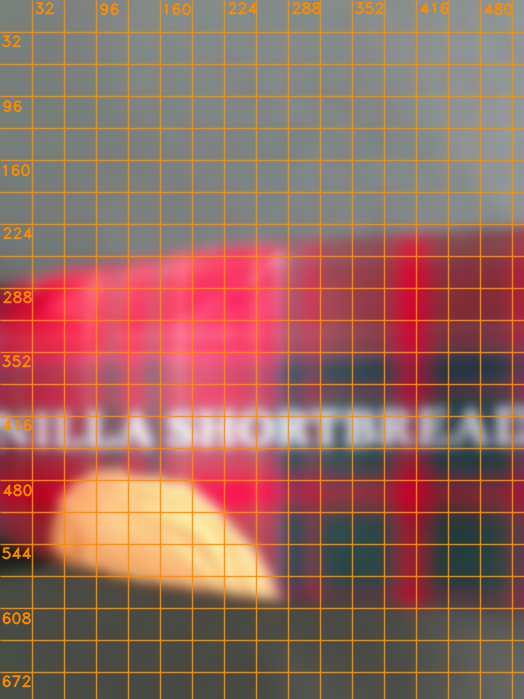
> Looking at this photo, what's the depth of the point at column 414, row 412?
3.6 inches
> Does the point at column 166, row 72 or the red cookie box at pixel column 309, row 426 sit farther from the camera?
The point at column 166, row 72
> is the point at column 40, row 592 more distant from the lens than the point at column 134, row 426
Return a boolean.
True
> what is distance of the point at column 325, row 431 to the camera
3.7 inches
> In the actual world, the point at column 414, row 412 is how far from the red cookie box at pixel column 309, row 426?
0.4 inches
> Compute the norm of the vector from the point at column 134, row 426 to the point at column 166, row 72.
5.4 inches
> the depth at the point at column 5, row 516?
4.1 inches
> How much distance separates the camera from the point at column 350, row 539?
3.6 inches
